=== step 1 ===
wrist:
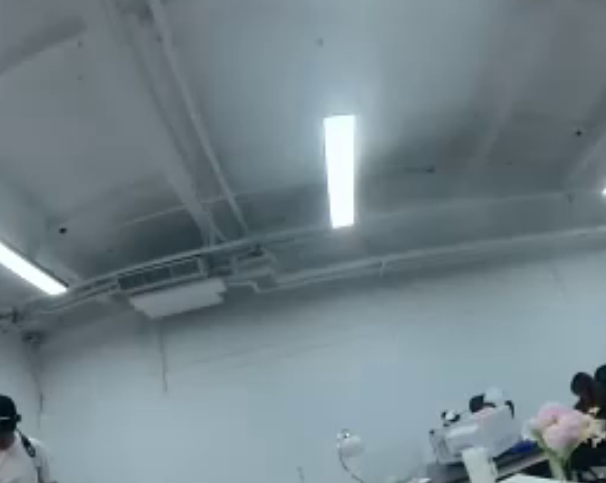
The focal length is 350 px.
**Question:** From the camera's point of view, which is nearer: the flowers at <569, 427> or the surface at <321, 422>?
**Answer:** The flowers at <569, 427>

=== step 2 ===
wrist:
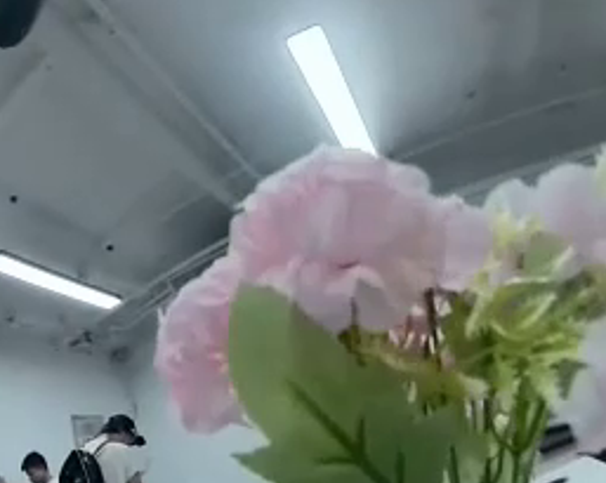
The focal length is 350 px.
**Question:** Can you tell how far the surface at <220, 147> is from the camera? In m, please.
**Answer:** About 3.30 metres

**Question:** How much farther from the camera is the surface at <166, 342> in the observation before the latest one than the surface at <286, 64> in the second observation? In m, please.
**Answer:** 1.36 metres

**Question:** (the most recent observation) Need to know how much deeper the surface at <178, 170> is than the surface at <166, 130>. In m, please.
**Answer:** About 0.50 metres

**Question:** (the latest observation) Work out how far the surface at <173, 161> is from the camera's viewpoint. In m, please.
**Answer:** About 2.95 metres

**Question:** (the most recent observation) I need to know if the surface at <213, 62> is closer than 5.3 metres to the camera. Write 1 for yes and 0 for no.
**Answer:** 1

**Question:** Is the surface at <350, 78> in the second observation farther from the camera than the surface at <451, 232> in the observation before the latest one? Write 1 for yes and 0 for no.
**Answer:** 0

